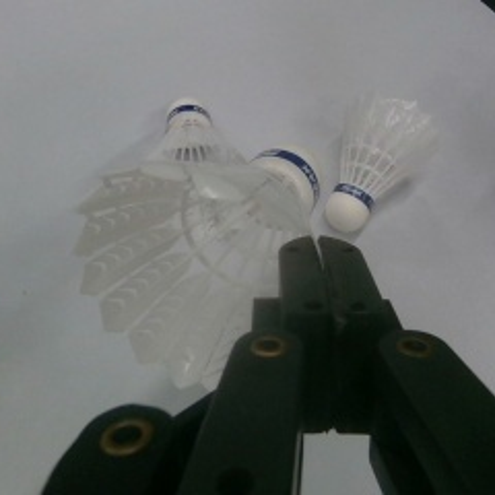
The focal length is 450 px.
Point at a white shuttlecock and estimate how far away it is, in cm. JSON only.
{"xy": [388, 141], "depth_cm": 26.0}
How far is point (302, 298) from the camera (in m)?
0.087
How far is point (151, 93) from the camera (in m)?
0.275
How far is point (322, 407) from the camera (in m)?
0.080
